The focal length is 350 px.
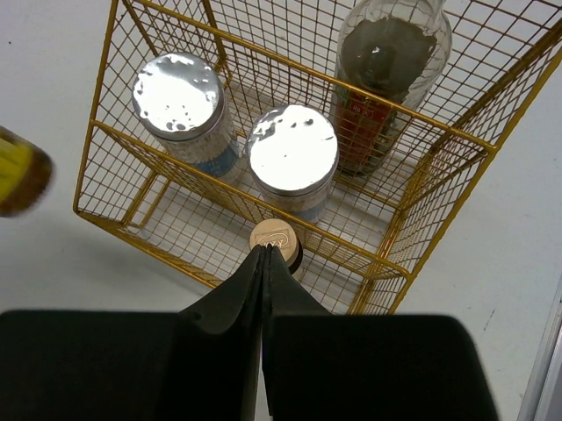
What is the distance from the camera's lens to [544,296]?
35.8cm

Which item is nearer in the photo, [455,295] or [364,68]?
[364,68]

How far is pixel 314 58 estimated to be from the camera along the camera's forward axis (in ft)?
1.378

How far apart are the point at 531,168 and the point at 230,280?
1.354ft

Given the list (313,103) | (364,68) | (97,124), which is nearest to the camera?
(364,68)

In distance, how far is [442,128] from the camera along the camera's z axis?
191 mm

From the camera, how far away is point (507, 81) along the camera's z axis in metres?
0.225

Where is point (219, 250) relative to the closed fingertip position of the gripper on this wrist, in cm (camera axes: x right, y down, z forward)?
(-6.2, 2.2, 23.6)

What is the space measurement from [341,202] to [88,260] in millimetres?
297

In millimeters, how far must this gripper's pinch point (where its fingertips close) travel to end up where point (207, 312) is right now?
72

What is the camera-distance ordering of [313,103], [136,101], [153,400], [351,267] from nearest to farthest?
[153,400] < [136,101] < [351,267] < [313,103]

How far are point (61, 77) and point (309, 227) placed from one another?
1.342ft

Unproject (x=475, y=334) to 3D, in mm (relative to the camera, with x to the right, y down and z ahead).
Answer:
(203, 124, 356)

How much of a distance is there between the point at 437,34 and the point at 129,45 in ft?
1.319

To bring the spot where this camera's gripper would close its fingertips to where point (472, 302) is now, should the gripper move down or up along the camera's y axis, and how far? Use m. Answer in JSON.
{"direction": "down", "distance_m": 0.075}

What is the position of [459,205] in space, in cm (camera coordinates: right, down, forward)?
(10.3, -0.6, 19.7)

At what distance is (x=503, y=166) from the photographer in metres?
0.384

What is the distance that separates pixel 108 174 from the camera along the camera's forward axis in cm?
41.0

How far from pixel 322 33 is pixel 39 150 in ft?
1.166

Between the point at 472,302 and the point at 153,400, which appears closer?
the point at 153,400

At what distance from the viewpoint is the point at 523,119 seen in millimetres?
392

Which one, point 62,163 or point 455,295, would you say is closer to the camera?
point 455,295

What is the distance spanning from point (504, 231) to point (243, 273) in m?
0.366

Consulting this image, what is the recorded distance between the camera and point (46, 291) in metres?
0.390

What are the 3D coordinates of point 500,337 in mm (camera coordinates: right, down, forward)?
(229, 127, 354)

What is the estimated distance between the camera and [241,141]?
15.89 inches

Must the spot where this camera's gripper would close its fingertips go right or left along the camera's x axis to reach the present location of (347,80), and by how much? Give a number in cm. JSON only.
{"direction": "right", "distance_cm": 4.6}
